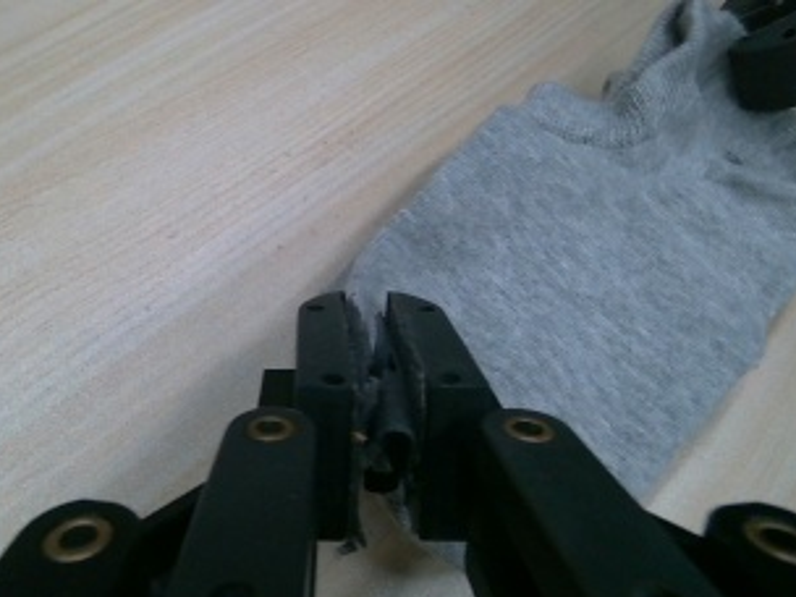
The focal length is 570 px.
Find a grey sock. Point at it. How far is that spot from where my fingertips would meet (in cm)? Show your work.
Where the fingertips would meet: at (365, 352), depth ≈ 11.4 cm
Grey sock: at (608, 236), depth ≈ 13.8 cm
Forward = object depth − fingertip depth = 13.8 − 11.4 = 2.4 cm
Right of the fingertips ≈ 6.1 cm
Down from the fingertips ≈ -2.6 cm
Straight-line distance = √(forward² + right² + down²) = √(2.4² + 6.1² + (-2.6)²) = 7.1 cm
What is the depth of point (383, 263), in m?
0.12
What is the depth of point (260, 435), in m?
0.07
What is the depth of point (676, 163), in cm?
15.8
